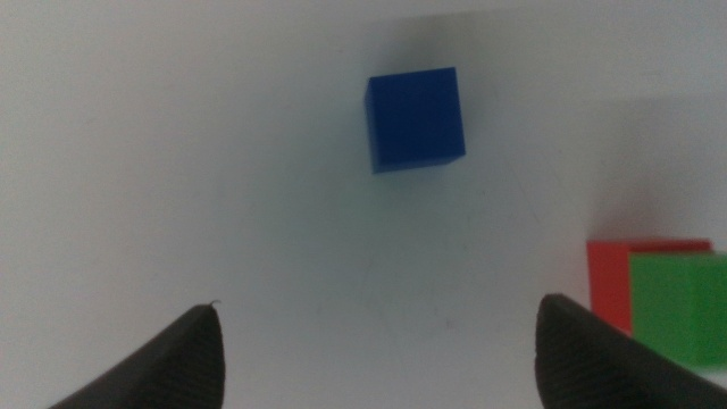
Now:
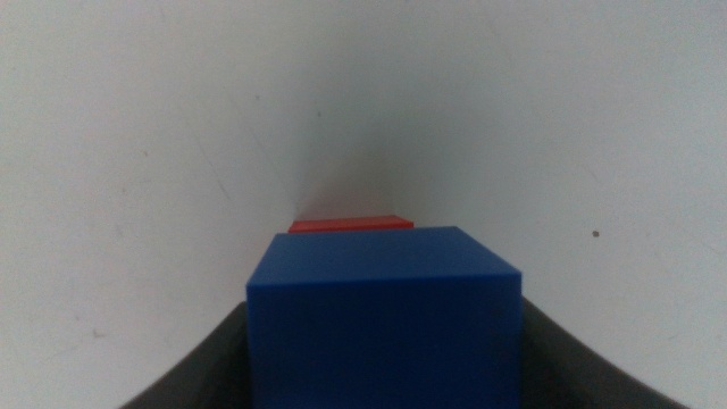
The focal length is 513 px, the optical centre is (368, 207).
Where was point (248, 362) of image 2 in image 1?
on the gripper
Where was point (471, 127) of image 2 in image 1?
[711, 170]
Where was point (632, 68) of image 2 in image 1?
out of view
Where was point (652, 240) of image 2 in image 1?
out of view
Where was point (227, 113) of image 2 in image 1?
[539, 163]
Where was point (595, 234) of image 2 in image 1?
out of view
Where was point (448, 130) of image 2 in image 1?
[694, 172]
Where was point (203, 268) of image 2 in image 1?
[523, 275]
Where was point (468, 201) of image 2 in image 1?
[711, 224]
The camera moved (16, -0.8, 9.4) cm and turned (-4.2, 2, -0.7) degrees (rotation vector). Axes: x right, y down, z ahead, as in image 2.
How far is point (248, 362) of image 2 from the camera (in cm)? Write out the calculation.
Same point in image 1: it moves with the camera, so can't triangulate
Depth by eye ≈ 9.9 cm
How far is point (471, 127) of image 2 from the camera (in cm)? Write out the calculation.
Same point in image 1: (711, 170)
Lens distortion: small
Without the rotation = (711, 170) rotated by (4.2, -2, 0.7) degrees = (689, 137)
Parallax in x = 689 − 471 = 218 px
Pixels from centre = 689 − 368 = 321 px
Depth = (focal length × move right − pixels from centre × move ahead) ÷ parallax = (513 × 16 − 321 × 9.4) ÷ 218 = (8208 − 3017.4) ÷ 218 = 5190.6 ÷ 218 = 23.8 cm
